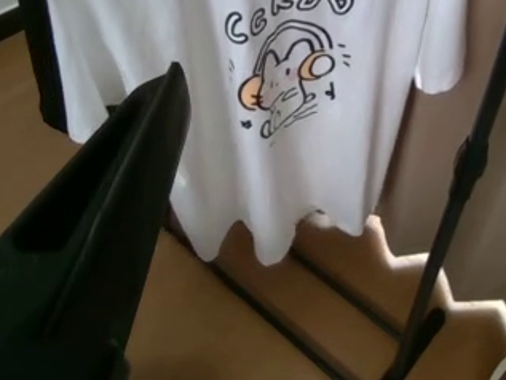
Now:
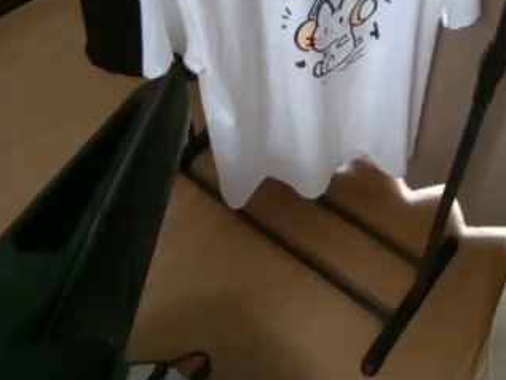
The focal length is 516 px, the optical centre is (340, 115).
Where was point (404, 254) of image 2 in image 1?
[385, 323]
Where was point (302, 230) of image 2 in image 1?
[280, 291]
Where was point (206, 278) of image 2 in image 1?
[173, 341]
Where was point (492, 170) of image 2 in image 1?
[482, 241]
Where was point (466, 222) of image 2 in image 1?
[454, 296]
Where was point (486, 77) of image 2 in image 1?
[462, 175]
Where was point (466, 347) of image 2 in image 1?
out of view
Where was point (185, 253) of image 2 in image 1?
[154, 311]
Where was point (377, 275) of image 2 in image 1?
[356, 346]
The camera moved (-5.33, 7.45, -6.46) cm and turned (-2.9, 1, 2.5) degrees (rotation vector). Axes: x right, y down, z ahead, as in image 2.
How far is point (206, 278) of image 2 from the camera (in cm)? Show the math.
In image 1: (173, 341)
Lens distortion: small
With the camera's turn undone = (173, 341) rotated by (2.9, -1, -2.5) degrees = (176, 319)
Parallax in y = 319 - 278 = 41 px
Pixels from centre = 319 - 115 = 204 px
Depth = (focal length · move down - pixels from centre · move ahead) / parallax = (516 · 7.45 - 204 · (-6.46)) / 41 = (3844.2 - (-1317.84)) / 41 = 5162.04 / 41 = 125.9 cm
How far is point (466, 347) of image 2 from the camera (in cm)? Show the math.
In image 1: out of view, so can't triangulate
Estimated depth ≈ 116.5 cm
